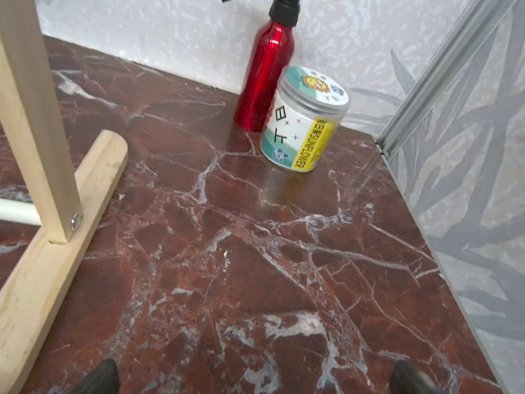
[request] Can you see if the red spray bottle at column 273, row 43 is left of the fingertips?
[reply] No
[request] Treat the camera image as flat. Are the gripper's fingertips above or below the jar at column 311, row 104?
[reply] Below
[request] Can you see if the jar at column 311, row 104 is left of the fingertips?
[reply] No
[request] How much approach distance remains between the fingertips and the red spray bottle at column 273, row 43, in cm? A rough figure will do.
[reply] 28
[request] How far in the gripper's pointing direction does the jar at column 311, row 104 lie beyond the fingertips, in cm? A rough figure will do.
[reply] 24
